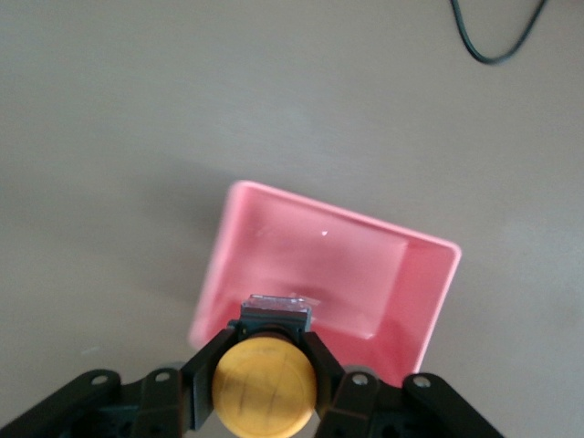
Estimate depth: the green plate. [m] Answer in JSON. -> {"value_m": null}
Give the depth of the tray at (420, 301) relative to the camera. [m] Answer in JSON. -> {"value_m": 0.244}
Would pixel (171, 104) be more than 0.1 m from the camera in this shot? Answer in JSON. -> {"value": true}
Is a yellow cap in the frame? Answer in JSON. -> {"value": true}
